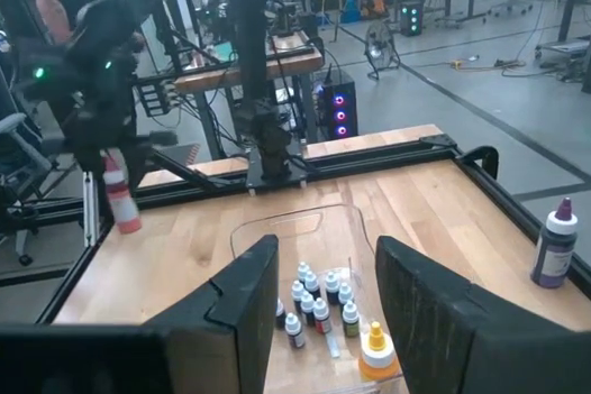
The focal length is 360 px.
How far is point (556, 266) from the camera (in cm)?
43.3
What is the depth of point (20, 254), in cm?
226.0
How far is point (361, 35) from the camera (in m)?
5.131
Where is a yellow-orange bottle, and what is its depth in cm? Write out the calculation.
Location: (379, 366)
Edge pixels: (368, 332), (383, 378)
Span in pixels = √((383 − 368)² + (378 − 332)²) = 48 px
True span ≈ 4.0 cm
Depth = focal length × true span ÷ span in pixels = 360 × 4.0 ÷ 48 = 30.0 cm
